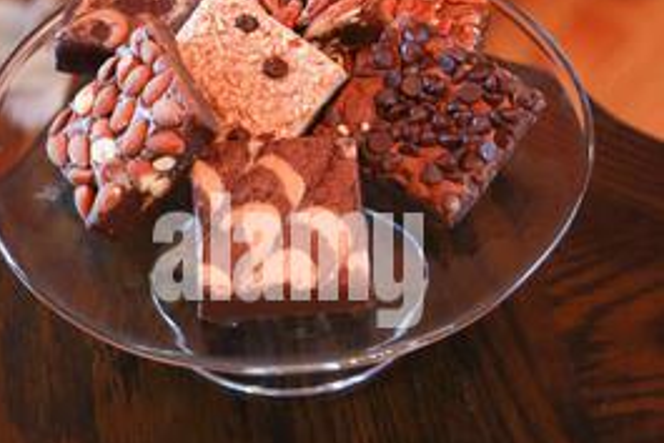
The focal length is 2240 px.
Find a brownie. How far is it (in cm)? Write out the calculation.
Position in the image: (434, 118)
Endpoints: (352, 78), (509, 156)
Span in pixels = √((509 - 352)² + (156 - 78)²) = 175 px
True span ≈ 7.7 cm
Depth = focal length · true span / span in pixels = 2240 · 7.7 / 175 = 98.6 cm
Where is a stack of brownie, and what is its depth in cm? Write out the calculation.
Position in the image: (279, 101)
Endpoints: (58, 66), (529, 126)
Span in pixels = √((529 - 58)² + (126 - 66)²) = 475 px
True span ≈ 20.8 cm
Depth = focal length · true span / span in pixels = 2240 · 20.8 / 475 = 98.1 cm
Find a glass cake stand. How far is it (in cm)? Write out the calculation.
Position in the image: (309, 339)
Endpoints: (8, 264), (580, 203)
Span in pixels = √((580 - 8)² + (264 - 203)²) = 575 px
True span ≈ 25.4 cm
Depth = focal length · true span / span in pixels = 2240 · 25.4 / 575 = 98.9 cm
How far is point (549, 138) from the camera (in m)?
1.03
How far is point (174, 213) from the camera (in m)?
1.01
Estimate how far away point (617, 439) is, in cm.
99.0
